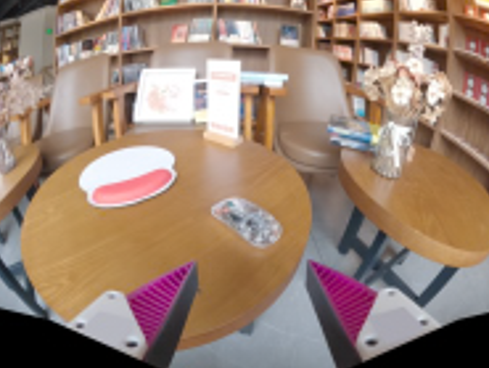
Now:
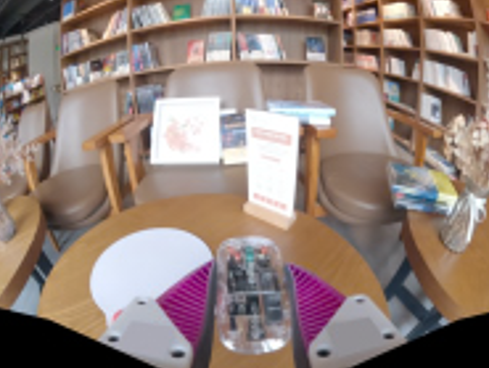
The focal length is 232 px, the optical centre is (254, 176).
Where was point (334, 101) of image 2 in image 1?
[293, 75]
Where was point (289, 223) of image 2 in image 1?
[235, 143]
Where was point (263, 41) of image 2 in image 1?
[240, 27]
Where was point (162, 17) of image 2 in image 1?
[151, 2]
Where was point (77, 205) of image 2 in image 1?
[68, 152]
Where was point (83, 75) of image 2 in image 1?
[74, 54]
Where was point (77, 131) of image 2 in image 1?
[71, 97]
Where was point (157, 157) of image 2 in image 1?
[139, 115]
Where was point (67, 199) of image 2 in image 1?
[58, 149]
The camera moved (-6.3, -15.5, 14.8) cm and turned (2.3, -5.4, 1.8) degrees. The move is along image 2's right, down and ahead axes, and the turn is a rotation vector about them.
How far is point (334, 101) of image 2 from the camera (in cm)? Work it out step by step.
In image 1: (293, 75)
Lens distortion: too large to triangulate
Depth by eye: about 100.5 cm
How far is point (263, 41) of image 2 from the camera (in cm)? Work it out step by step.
In image 1: (240, 27)
Lens distortion: too large to triangulate
Depth by eye: about 161.8 cm
